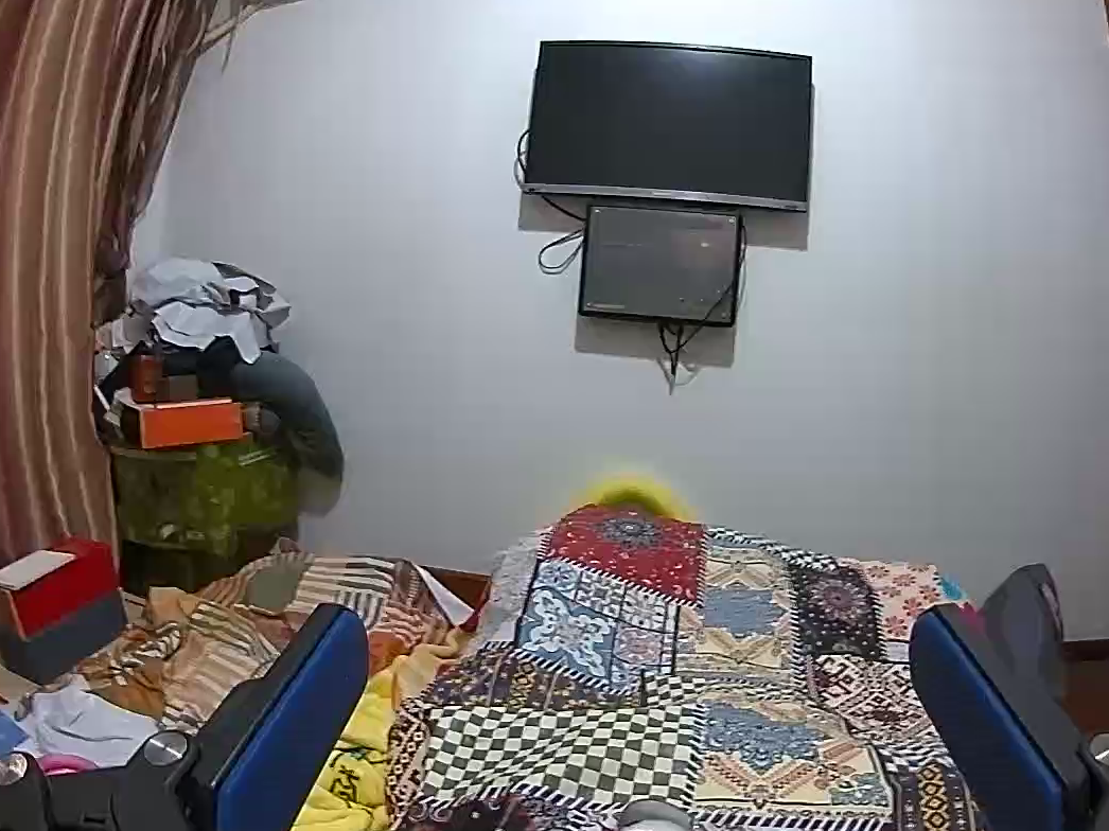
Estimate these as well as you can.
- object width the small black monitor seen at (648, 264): 392 mm
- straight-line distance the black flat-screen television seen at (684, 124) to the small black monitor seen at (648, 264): 383 mm
